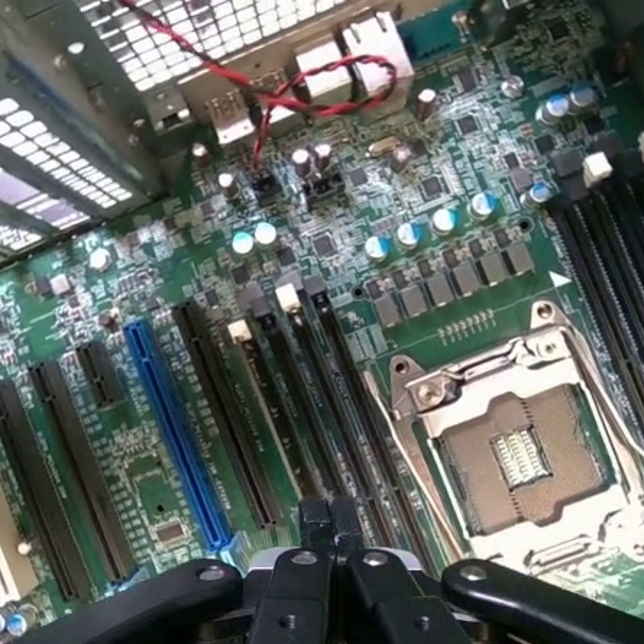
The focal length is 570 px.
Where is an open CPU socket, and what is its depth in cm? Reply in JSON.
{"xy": [521, 450], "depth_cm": 20.9}
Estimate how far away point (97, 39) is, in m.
0.152
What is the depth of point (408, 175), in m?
0.214
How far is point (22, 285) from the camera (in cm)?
22.7
